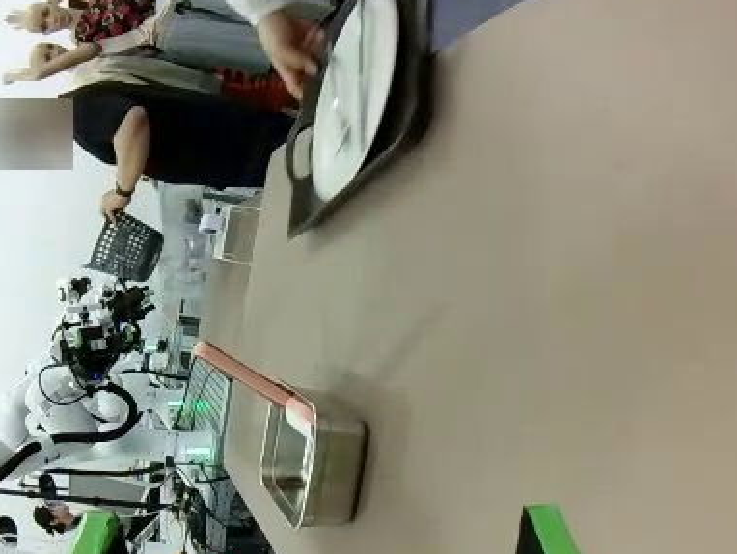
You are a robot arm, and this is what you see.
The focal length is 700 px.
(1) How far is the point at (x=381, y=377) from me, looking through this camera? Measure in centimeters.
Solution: 64.5
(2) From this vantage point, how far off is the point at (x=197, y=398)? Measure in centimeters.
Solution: 267.2
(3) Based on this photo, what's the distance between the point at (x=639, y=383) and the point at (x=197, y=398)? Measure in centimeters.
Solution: 250.3
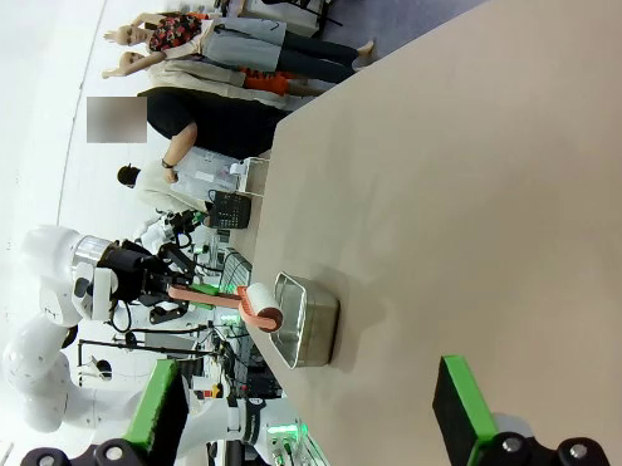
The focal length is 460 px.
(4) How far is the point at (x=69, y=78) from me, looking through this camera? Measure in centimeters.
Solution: 396.3
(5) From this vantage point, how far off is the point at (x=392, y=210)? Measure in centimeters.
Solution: 54.7
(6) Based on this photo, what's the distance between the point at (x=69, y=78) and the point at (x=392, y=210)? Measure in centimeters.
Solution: 451.0
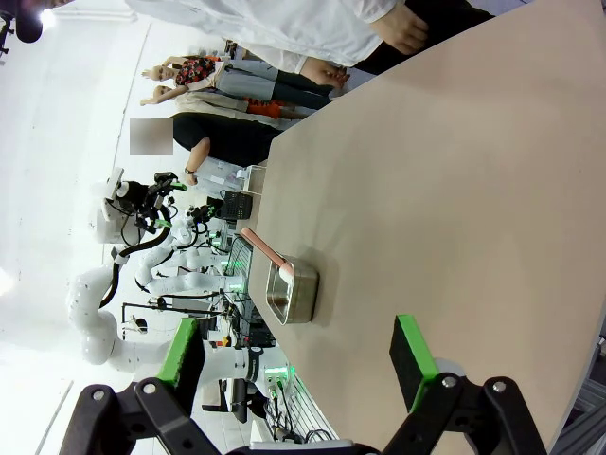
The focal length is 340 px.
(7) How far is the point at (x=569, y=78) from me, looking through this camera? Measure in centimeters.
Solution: 20.7
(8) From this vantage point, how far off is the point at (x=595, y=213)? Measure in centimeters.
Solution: 18.9
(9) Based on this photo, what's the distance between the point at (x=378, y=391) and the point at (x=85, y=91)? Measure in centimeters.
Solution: 492.7
